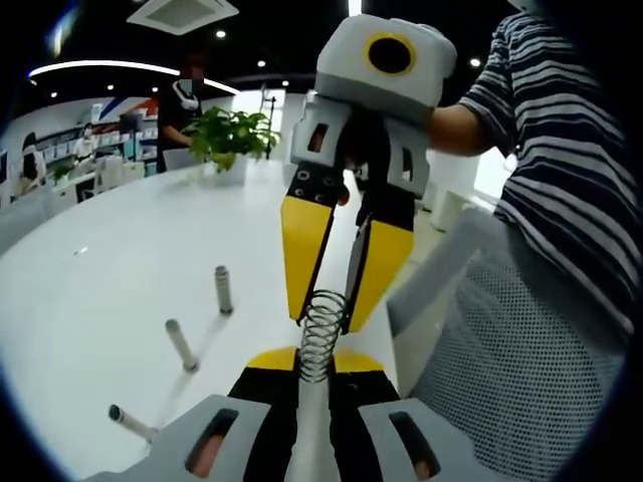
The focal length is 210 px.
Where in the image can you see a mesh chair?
(502, 332)

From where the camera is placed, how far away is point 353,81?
3.73 inches

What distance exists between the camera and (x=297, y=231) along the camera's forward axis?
0.081 m

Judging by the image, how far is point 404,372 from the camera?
222mm

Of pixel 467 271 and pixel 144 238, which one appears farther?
pixel 144 238

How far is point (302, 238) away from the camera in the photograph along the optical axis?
8.0 centimetres

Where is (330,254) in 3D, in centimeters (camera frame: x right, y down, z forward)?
(1.8, 0.9, 36.5)

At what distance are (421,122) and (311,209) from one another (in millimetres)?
100

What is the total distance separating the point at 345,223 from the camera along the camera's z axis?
1.700 feet

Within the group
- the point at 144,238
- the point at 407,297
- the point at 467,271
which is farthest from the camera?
the point at 144,238

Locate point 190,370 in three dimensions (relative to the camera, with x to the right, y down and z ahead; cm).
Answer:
(-11.4, 10.7, 14.1)

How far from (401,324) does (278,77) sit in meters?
5.142

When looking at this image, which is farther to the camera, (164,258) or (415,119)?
(164,258)

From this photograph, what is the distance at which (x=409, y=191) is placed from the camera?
0.095m

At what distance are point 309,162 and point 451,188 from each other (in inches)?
177.45

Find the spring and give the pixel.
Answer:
(318, 338)

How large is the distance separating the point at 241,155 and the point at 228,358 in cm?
74.6

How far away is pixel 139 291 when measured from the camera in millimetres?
203

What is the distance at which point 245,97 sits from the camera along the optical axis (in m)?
3.889
